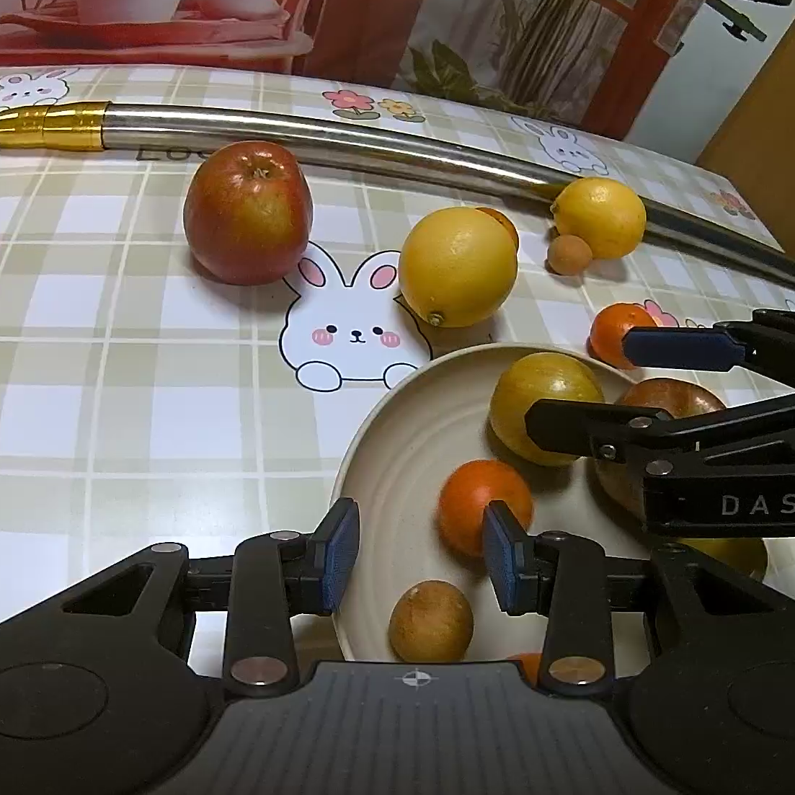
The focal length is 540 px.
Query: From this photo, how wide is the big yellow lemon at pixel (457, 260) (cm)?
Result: 5.3 cm.
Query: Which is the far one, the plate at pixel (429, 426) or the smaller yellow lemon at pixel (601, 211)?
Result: The smaller yellow lemon.
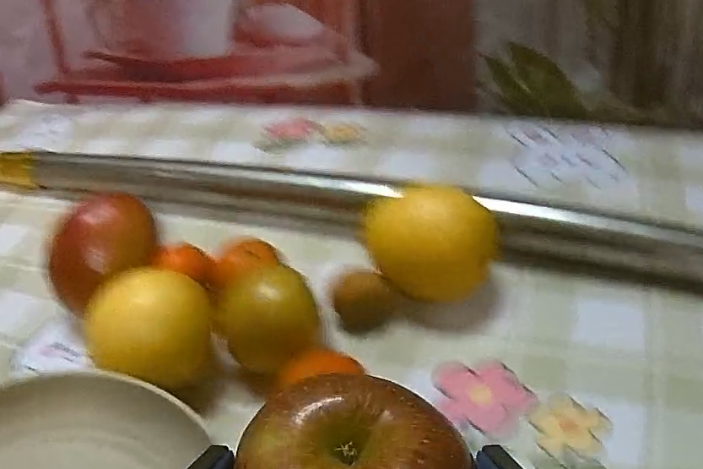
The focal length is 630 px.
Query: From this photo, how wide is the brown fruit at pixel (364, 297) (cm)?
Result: 2.8 cm.
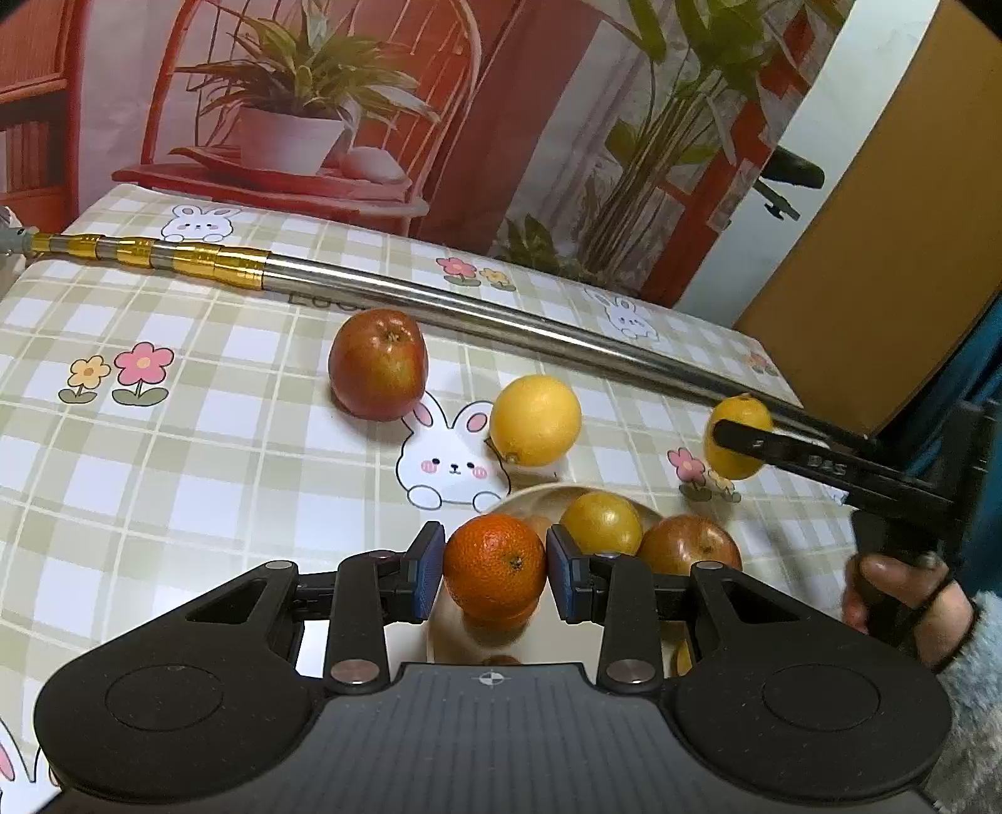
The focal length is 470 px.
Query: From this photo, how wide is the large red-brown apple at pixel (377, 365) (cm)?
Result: 5.7 cm.
